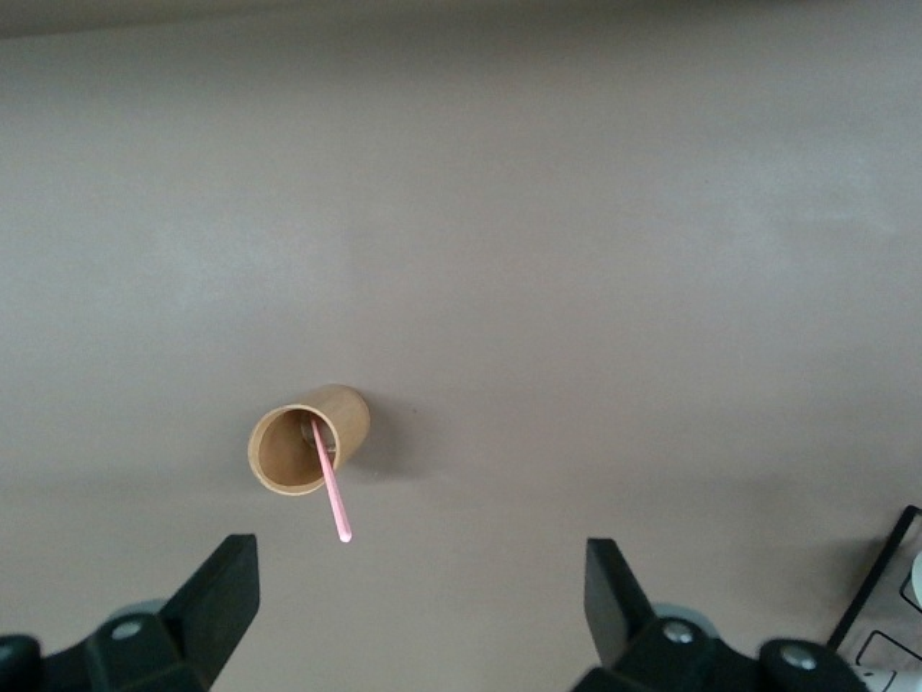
Compared with the jaws, the brown cup is off to the left.
With the gripper as reference, the thin straight pink chopstick sits to the left.
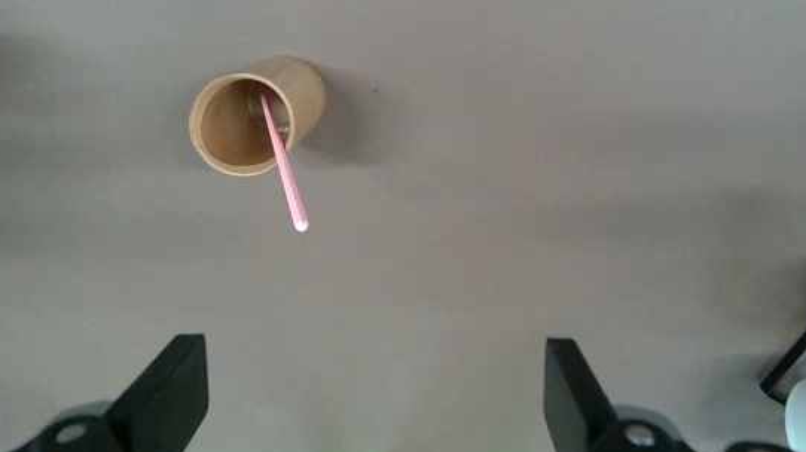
Compared with the jaws, the brown cup is off to the left.
With the gripper as reference, the pink stick sits to the left.
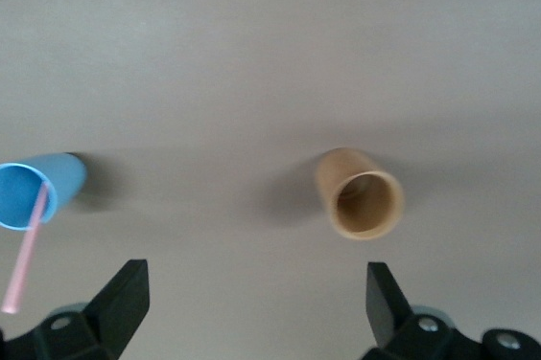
Compared with the jaws, the blue cup at column 10, row 186 is off to the left.
With the gripper as reference, the brown cup at column 362, row 195 sits to the right.
